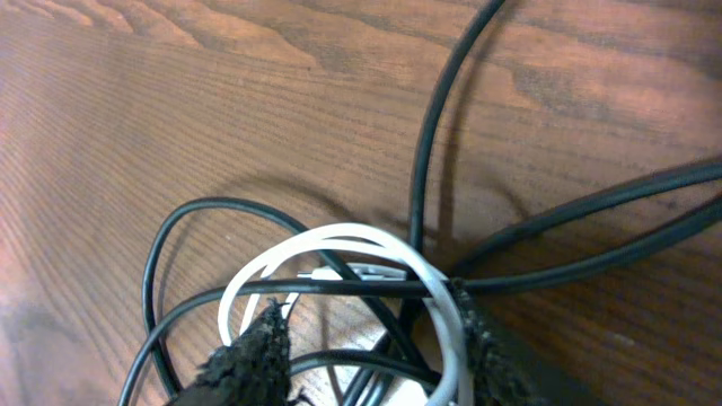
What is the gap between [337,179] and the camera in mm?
140

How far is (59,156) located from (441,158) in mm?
278

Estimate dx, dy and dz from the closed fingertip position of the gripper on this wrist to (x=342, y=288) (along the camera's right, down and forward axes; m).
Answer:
(-0.004, -0.009, 0.014)

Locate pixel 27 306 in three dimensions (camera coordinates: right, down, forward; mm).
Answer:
(-224, 71, 246)

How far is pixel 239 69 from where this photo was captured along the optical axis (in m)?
0.18

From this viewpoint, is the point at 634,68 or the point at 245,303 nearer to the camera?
the point at 634,68

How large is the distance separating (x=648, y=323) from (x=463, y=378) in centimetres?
5.3

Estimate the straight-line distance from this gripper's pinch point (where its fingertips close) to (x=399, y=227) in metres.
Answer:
0.04

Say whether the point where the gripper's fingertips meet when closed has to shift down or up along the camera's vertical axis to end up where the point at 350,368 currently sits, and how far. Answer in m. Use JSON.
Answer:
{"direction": "down", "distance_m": 0.022}

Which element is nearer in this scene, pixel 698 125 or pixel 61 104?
pixel 698 125

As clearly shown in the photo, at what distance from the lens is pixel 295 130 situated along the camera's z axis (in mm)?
154

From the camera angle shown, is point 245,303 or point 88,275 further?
point 88,275

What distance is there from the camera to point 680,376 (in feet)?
0.28

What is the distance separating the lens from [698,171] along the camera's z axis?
0.289ft

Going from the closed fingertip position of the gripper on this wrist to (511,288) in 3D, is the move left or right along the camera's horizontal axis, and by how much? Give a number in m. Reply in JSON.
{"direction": "right", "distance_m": 0.043}

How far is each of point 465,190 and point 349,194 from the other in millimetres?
42

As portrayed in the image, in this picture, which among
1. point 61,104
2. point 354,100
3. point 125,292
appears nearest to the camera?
point 354,100

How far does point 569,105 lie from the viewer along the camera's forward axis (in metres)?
0.10

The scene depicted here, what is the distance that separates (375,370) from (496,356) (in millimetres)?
49

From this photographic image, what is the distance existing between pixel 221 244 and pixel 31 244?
0.20m

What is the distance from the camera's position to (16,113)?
30.9 cm

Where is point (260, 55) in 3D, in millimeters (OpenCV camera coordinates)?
(-46, -69, 172)

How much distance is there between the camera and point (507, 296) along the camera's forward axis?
0.10 meters

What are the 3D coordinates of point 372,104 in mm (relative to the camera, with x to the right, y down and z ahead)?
(6, -36, 138)

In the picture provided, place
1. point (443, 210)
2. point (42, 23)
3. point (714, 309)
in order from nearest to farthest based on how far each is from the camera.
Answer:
point (714, 309)
point (443, 210)
point (42, 23)

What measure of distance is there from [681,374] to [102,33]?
1.141 ft

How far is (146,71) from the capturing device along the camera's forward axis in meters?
0.22
